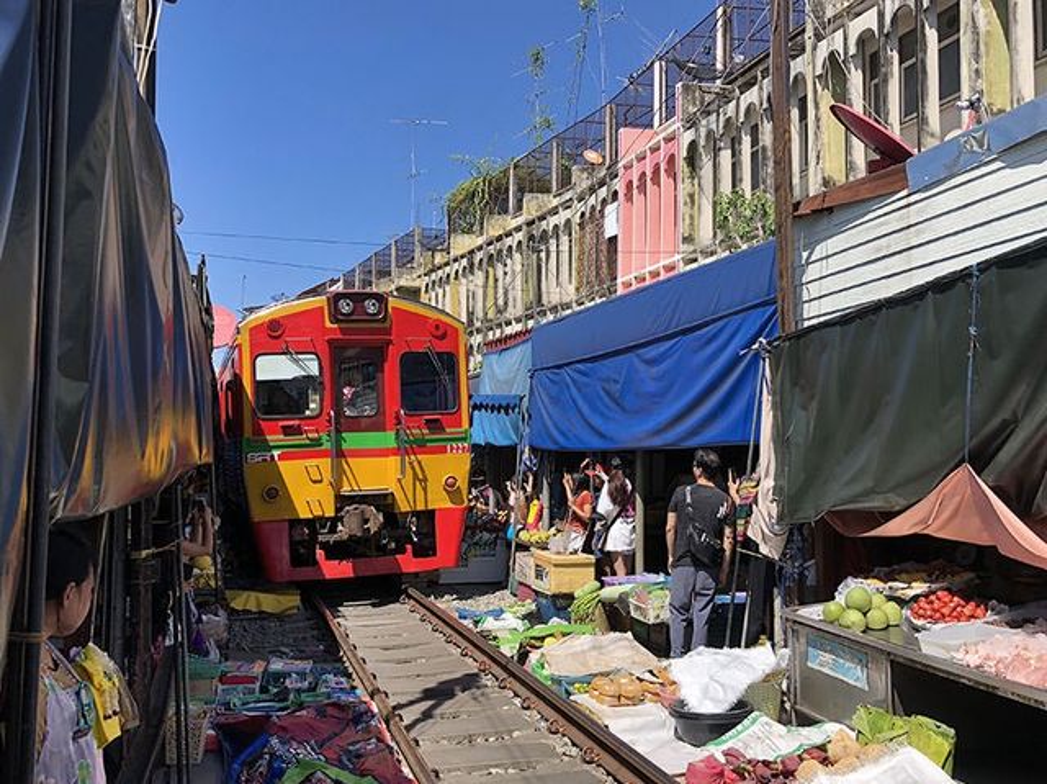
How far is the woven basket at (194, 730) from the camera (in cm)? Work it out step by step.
Edges: (194, 704), (194, 765)
True size ≈ 33.0 cm
Size in the image = 765 - 704 = 61 px
Focal length ≈ 990 px
Distance = focal length · true size / size in the image = 990 · 33.0 / 61 = 535.6 cm
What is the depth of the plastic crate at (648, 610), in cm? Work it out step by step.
Edges: (628, 608), (668, 608)
True size ≈ 35.4 cm
Size in the image = 668 - 628 = 40 px
Distance = focal length · true size / size in the image = 990 · 35.4 / 40 = 876.1 cm
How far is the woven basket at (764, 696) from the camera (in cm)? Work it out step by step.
Edges: (778, 671), (778, 722)
True size ≈ 33.9 cm
Size in the image = 722 - 671 = 51 px
Distance = focal length · true size / size in the image = 990 · 33.9 / 51 = 658.1 cm
